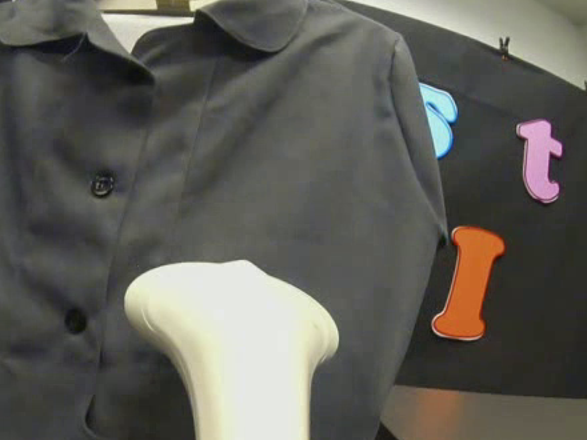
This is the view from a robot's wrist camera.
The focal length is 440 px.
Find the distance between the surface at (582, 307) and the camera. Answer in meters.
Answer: 1.170 meters
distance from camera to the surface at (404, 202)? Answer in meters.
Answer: 0.313 meters
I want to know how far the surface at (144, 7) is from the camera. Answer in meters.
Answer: 0.345 meters
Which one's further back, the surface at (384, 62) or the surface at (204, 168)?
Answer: the surface at (384, 62)
